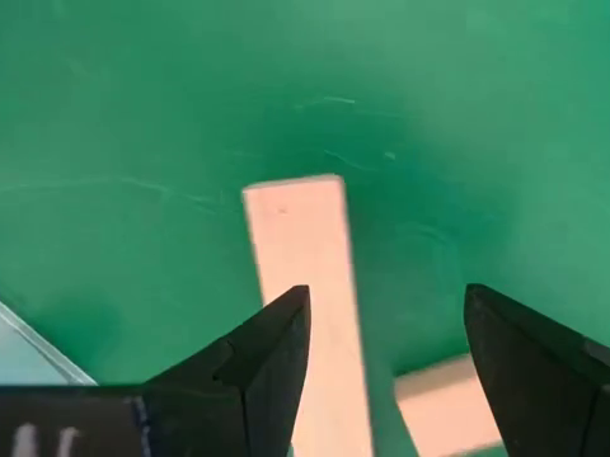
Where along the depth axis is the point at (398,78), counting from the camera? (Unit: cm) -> 12.1 centimetres
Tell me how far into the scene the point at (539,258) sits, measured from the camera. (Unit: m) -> 0.129 metres
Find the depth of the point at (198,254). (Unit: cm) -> 14.4 centimetres
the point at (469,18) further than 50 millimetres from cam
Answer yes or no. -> yes
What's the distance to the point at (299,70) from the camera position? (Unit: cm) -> 12.4 centimetres
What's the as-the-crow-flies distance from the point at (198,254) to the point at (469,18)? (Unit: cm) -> 11.2 centimetres
